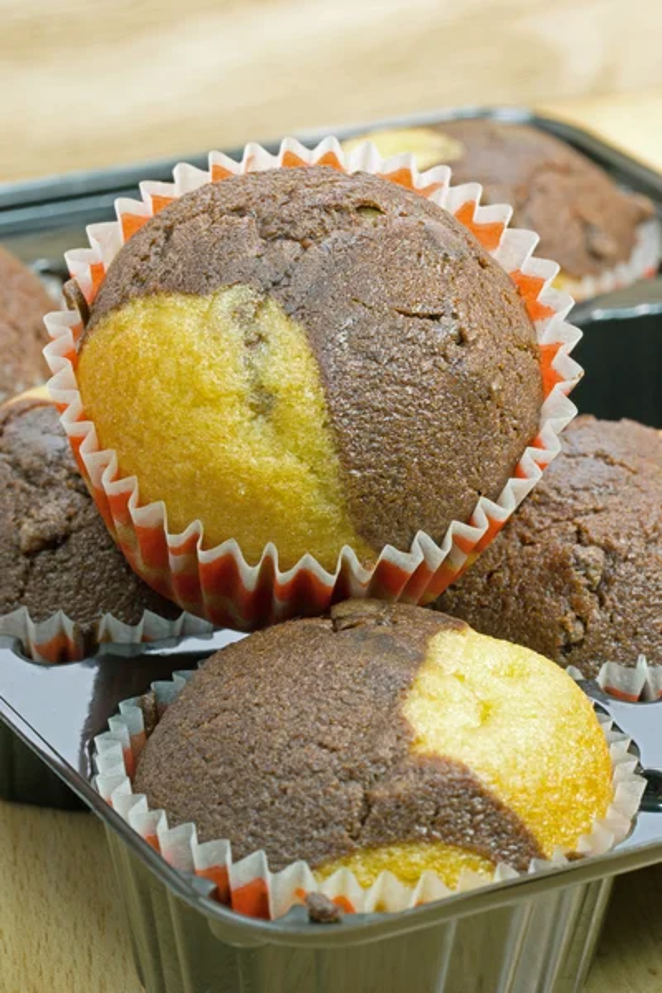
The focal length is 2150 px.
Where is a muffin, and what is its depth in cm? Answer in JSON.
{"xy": [379, 747], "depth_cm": 28.4}
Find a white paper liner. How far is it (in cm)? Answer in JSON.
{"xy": [297, 876], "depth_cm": 27.6}
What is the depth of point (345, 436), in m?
0.301
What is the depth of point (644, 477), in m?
0.346
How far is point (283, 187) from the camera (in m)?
0.316
